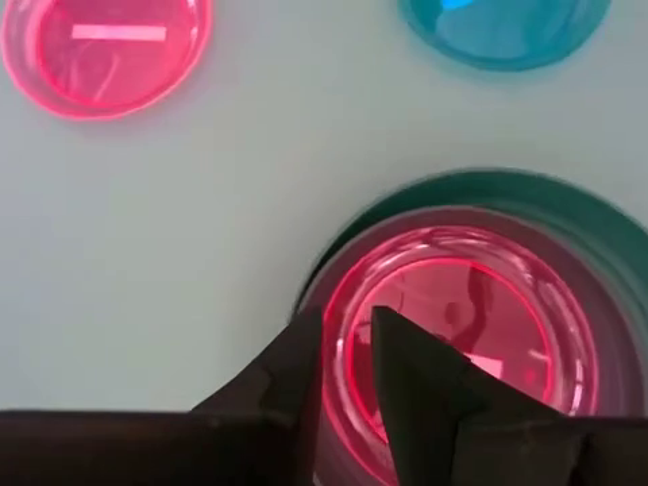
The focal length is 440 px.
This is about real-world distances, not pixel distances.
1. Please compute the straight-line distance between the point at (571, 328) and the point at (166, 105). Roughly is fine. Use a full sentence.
The actual distance between the point at (571, 328) and the point at (166, 105) is close to 300 millimetres.
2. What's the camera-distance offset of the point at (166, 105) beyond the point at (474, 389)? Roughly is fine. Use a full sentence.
Relative to the camera, the point at (166, 105) is deeper than the point at (474, 389) by 243 millimetres.
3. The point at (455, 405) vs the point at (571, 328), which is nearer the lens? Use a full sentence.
Comparing the point at (455, 405) with the point at (571, 328), the nearer to the camera is the point at (455, 405).
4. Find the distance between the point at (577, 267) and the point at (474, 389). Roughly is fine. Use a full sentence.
The actual distance between the point at (577, 267) and the point at (474, 389) is close to 228 millimetres.
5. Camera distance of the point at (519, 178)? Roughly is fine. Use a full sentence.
The camera sees the point at (519, 178) at a depth of 268 millimetres.
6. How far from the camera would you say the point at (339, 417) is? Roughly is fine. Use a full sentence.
Relative to the camera, the point at (339, 417) sits at a depth of 239 millimetres.
